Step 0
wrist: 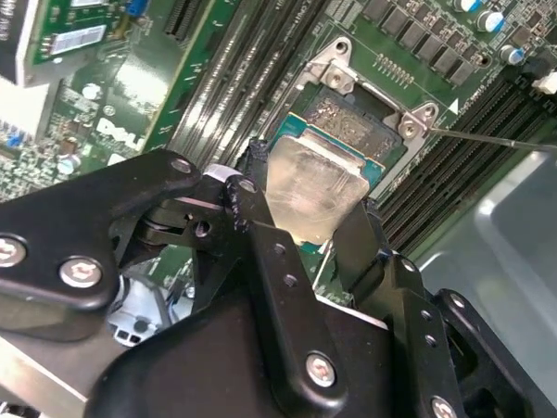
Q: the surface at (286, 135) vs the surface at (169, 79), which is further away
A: surface at (169, 79)
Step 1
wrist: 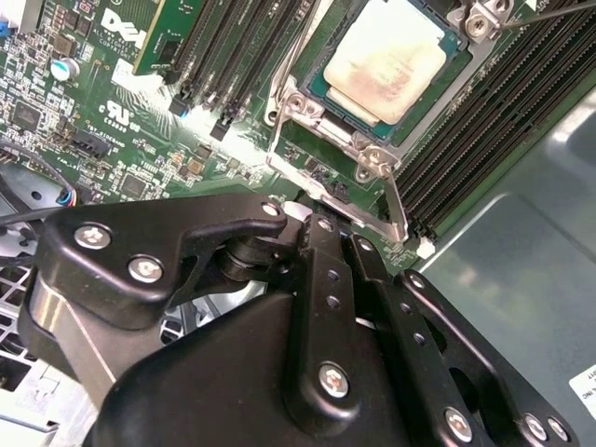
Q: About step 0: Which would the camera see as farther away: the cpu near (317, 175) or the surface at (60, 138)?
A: surface at (60, 138)
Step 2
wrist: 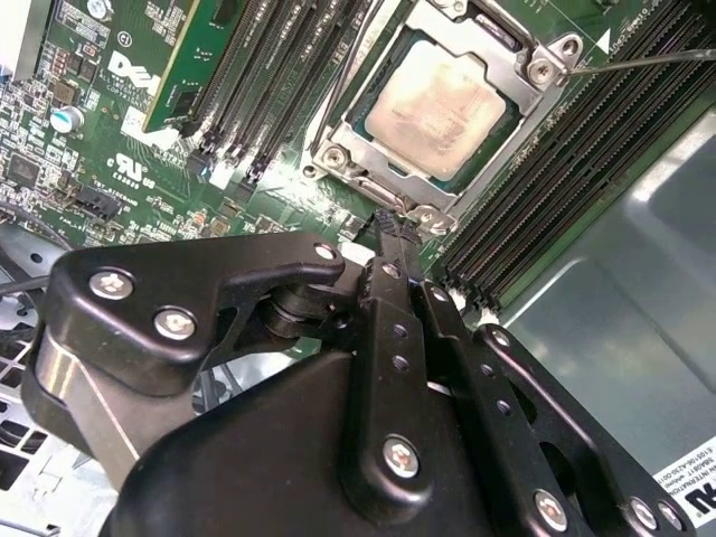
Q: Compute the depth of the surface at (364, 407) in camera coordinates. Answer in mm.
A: 69
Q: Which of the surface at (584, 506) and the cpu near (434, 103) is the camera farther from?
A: cpu near (434, 103)
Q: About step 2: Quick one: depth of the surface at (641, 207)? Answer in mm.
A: 184
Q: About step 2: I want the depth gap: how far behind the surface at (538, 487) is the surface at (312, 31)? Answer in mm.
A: 89
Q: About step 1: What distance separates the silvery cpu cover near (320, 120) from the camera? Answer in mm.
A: 177
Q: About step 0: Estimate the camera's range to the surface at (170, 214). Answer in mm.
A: 101
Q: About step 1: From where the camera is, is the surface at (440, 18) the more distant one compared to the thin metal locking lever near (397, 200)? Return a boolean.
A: False
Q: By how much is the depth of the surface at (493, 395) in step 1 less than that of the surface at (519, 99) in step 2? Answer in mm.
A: 75
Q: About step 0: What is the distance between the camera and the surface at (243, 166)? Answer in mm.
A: 135
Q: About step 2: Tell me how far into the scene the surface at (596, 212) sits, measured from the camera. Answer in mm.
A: 195
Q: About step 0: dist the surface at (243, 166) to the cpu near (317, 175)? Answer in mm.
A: 29
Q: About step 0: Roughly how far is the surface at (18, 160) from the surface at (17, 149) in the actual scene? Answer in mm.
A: 7
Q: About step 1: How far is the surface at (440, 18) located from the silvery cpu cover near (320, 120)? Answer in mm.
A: 66
